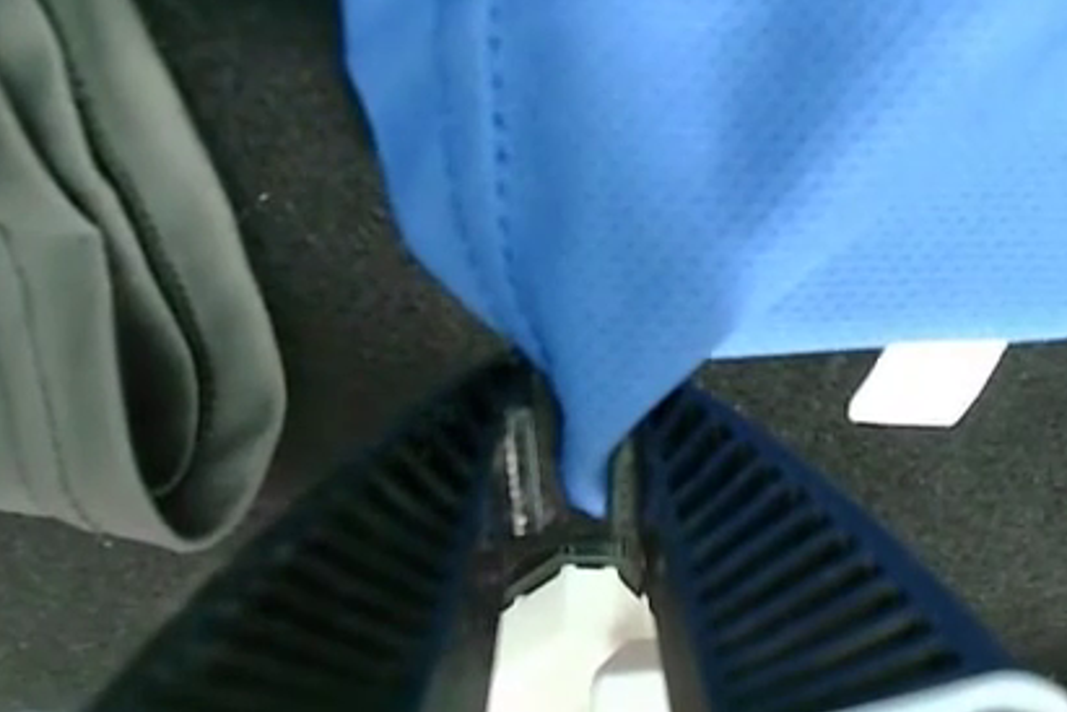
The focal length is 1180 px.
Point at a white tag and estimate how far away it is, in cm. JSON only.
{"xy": [925, 380], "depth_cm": 18.0}
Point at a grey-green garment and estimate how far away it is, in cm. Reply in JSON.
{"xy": [37, 263], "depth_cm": 15.1}
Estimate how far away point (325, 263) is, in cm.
17.0
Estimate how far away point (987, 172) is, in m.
0.14
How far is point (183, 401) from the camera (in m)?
0.17
